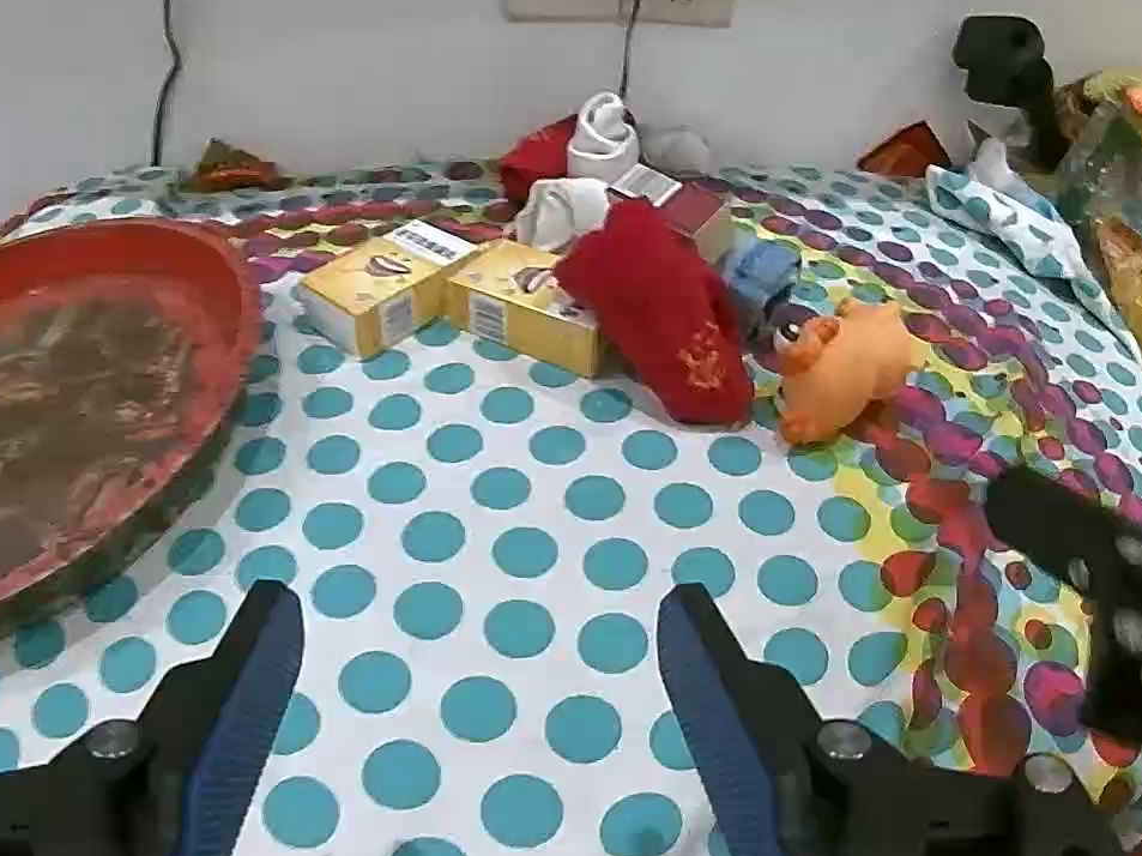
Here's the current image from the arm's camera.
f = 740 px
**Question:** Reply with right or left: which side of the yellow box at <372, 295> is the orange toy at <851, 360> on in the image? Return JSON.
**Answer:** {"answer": "right"}

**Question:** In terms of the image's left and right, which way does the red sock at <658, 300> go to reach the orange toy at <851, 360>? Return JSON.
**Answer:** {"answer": "right"}

